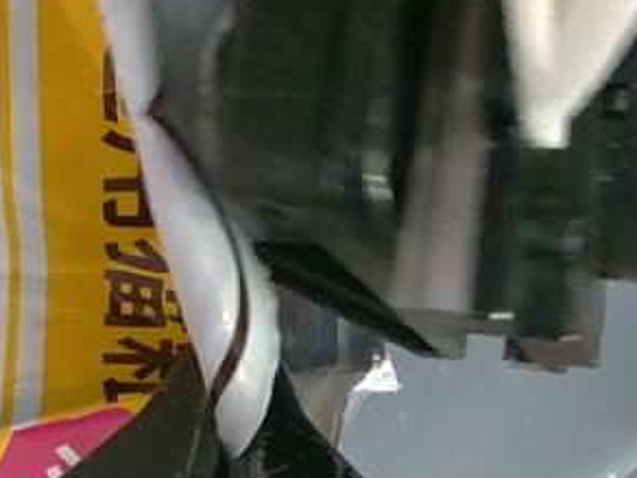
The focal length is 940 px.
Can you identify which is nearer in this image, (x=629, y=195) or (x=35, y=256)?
(x=629, y=195)

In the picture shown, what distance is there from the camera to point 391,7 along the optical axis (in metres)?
0.091

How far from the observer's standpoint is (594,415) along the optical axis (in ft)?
2.771

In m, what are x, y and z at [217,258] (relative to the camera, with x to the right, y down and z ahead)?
(-0.012, 0.002, 0.107)

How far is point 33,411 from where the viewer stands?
0.482ft

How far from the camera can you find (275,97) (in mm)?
92

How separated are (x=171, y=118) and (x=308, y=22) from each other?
0.084 ft

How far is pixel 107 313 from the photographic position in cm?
14.8

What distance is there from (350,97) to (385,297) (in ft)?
0.070

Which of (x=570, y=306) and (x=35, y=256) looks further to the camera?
(x=35, y=256)

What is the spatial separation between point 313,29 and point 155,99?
2.7cm

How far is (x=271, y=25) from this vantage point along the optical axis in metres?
0.094

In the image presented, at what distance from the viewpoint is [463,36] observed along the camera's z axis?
0.301 feet

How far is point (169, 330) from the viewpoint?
0.483ft

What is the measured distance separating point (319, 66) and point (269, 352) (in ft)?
0.116

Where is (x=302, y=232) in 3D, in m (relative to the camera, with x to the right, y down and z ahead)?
(-0.002, -0.001, 0.096)

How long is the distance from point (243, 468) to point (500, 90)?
0.044 metres

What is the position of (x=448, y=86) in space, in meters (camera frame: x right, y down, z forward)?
(0.013, -0.015, 0.091)

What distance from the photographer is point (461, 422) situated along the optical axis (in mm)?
688

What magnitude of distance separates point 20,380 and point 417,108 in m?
0.085
